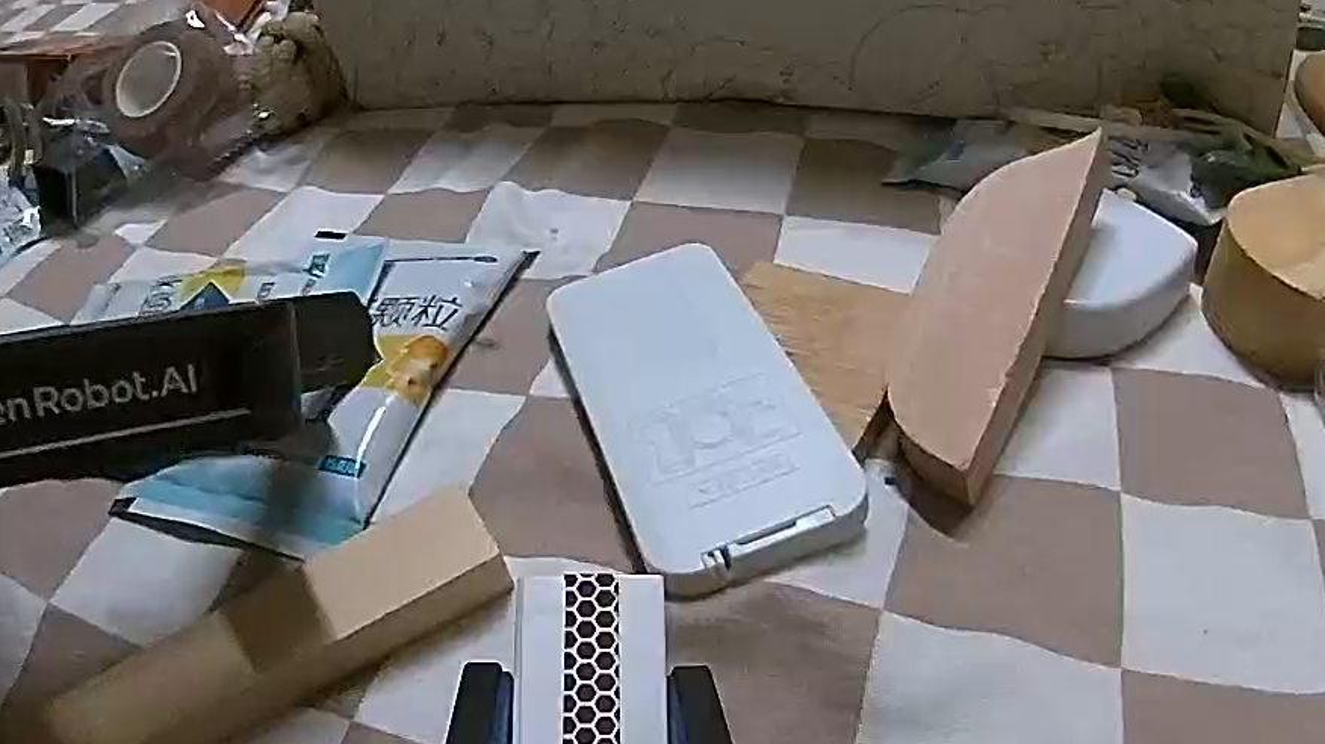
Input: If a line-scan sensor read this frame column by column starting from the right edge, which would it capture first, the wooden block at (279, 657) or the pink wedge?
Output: The pink wedge
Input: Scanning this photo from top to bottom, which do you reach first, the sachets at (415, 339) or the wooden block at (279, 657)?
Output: The sachets
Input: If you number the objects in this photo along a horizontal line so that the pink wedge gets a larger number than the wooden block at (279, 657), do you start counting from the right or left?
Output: Left
